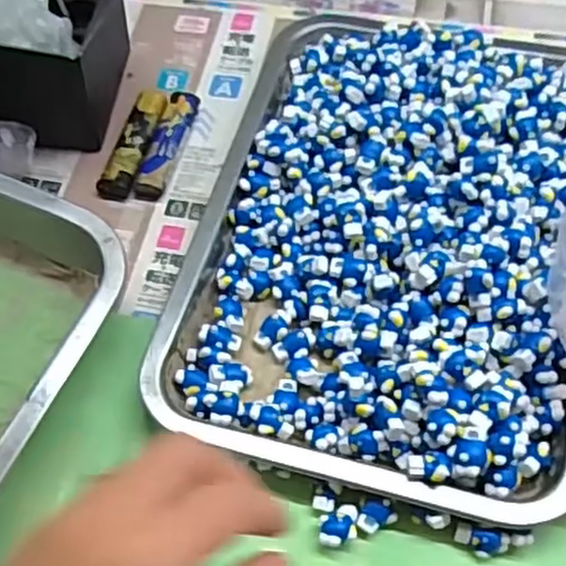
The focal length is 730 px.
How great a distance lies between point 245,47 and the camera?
20.68 inches

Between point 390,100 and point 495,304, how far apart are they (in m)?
0.143

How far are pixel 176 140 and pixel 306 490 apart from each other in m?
0.234

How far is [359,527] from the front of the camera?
323 millimetres

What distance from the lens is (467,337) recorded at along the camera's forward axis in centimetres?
36.1

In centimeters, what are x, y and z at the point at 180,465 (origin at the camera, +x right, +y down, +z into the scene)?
(-3.2, 5.8, 22.4)

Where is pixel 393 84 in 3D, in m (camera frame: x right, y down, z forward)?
(0.061, -0.110, 0.449)

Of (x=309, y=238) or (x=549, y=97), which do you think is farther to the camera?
(x=549, y=97)

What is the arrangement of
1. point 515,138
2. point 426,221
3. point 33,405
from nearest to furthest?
1. point 33,405
2. point 426,221
3. point 515,138

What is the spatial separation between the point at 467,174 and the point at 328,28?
16.4cm

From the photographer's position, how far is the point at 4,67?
427 mm

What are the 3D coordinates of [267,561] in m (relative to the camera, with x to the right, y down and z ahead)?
(-0.005, 0.096, 0.241)

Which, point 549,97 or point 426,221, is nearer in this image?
point 426,221

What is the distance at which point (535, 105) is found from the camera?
45.1cm

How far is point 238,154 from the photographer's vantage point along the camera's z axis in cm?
43.7

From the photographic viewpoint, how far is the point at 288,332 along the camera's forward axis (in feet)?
1.231

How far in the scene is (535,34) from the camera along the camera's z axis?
1.748ft

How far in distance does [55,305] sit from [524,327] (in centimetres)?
24.4

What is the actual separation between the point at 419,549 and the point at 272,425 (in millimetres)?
87

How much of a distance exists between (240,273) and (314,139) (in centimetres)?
9.1

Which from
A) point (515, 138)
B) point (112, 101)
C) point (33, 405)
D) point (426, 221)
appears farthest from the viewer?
point (112, 101)

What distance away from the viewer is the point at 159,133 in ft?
1.514

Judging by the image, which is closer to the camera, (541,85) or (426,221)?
(426,221)
